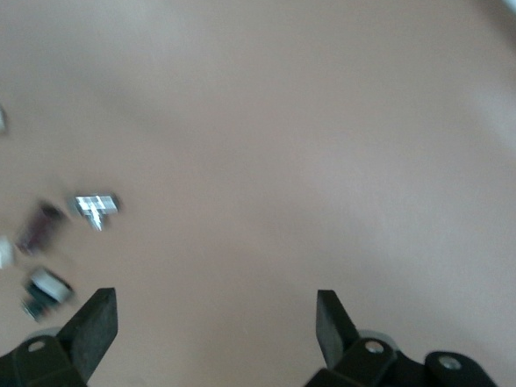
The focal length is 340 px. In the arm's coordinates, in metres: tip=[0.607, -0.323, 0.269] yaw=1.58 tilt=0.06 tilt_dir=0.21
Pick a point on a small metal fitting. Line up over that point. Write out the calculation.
Small metal fitting: at (95, 207)
Spot straight below the gripper: (227, 198)
Offset right in the picture ≈ -0.162 m
Offset up in the picture ≈ -0.006 m
Picture right, in the arm's axes = (cos(yaw), sin(yaw)) = (cos(1.58), sin(1.58)) = (-0.009, 1.000)
Picture up, in the arm's axes = (-sin(yaw), cos(yaw)) = (-1.000, -0.009)
Move = offset right × picture right + offset up × picture up = -0.162 × (-0.009, 1.000) + (-0.006) × (-1.000, -0.009) = (0.007, -0.162) m
Goal = tip + move = (0.607, -0.323) + (0.007, -0.162) = (0.614, -0.485) m
Length of the move = √(0.007² + (-0.162)²) = 0.162 m
Lined up before moving (within 0.02 m)? 0.162 ≥ 0.02, so no
